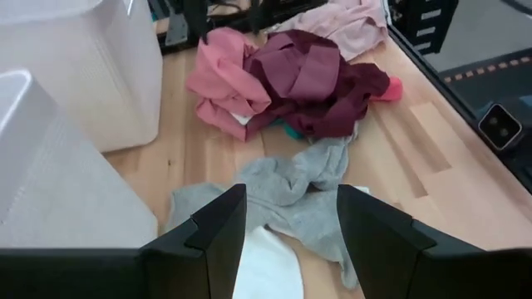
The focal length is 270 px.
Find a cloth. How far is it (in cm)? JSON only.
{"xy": [347, 21], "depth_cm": 47.2}
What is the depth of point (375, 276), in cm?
7.6
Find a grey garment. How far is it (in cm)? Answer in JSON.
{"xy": [293, 207], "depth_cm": 29.8}
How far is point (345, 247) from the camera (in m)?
0.28
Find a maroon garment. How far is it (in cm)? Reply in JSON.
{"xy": [320, 88], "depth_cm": 36.9}
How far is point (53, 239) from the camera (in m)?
0.18
